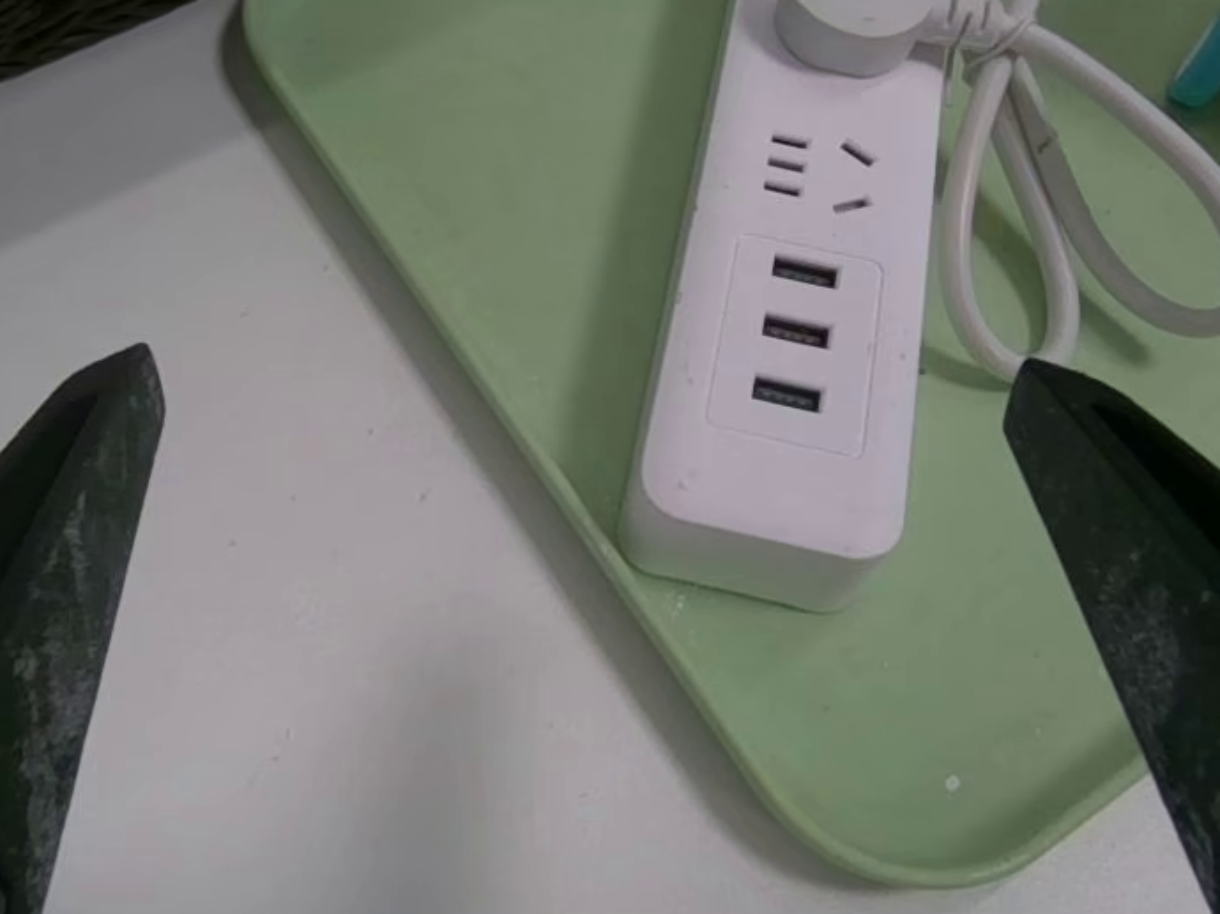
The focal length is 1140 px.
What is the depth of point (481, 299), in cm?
25.4
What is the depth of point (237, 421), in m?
0.24
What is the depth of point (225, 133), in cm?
28.0
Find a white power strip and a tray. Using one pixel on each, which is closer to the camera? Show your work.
White power strip: pixel (771, 467), depth ≈ 20.3 cm
Tray: pixel (488, 13), depth ≈ 29.5 cm
Comparison: 20.3 < 29.5
Answer: white power strip
